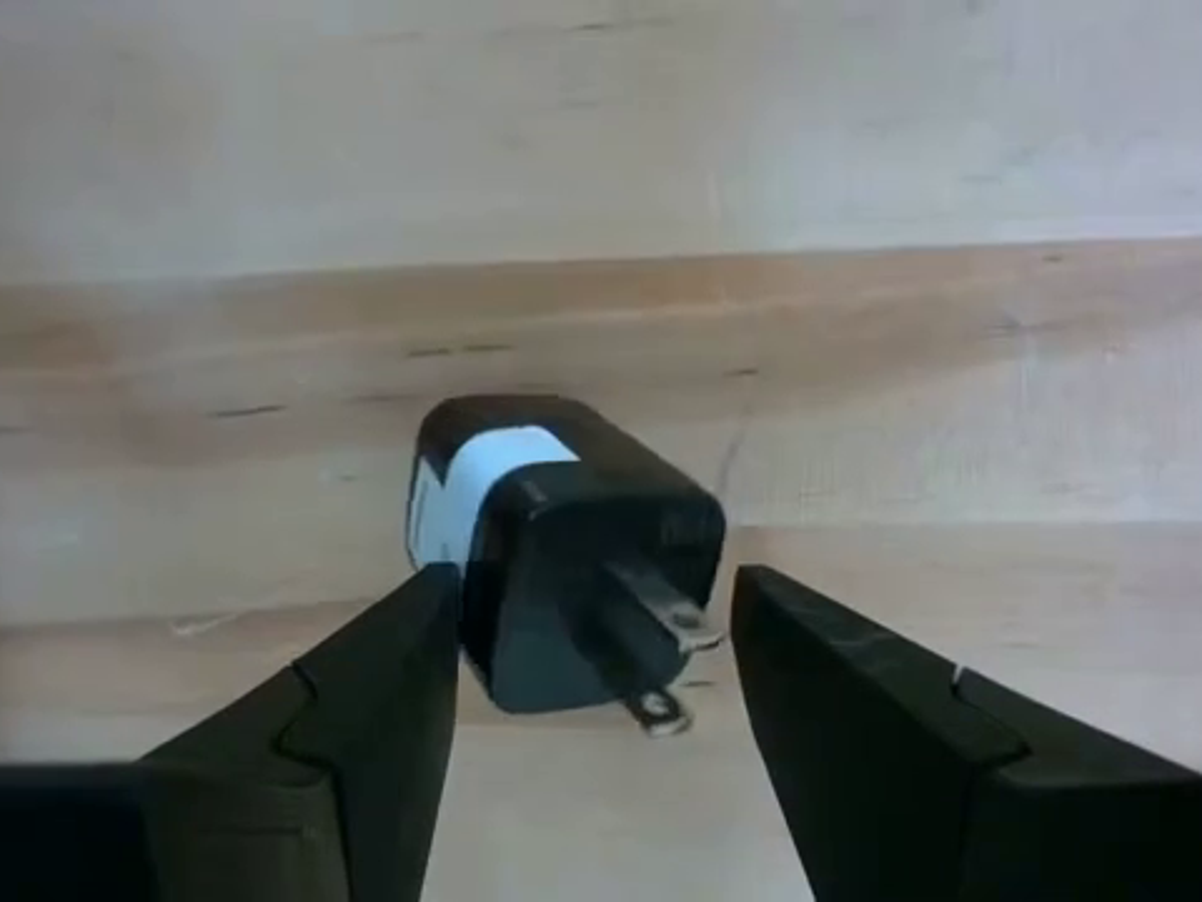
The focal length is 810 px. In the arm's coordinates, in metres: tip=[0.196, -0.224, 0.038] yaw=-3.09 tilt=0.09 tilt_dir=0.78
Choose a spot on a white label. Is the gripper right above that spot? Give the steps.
White label: pixel (504, 449)
Where the gripper would land: (601, 597)
Offset right in the image ≈ -0.014 m
Offset up in the image ≈ 0.017 m
Image right, in the arm's axes = (cos(yaw), sin(yaw)) = (cos(-3.09), sin(-3.09)) = (-0.999, -0.052)
Image up, in the arm's axes = (-sin(yaw), cos(yaw)) = (0.052, -0.999)
Move = offset right × image right + offset up × image up = -0.014 × (-0.999, -0.052) + 0.017 × (0.052, -0.999) = (0.015, -0.016) m
New position = tip + move = (0.196, -0.224) + (0.015, -0.016) = (0.211, -0.240) m
Distance to move = √(0.015² + (-0.016)²) = 0.022 m
Lined up (within 0.02 m)? 0.022 ≥ 0.02, so no
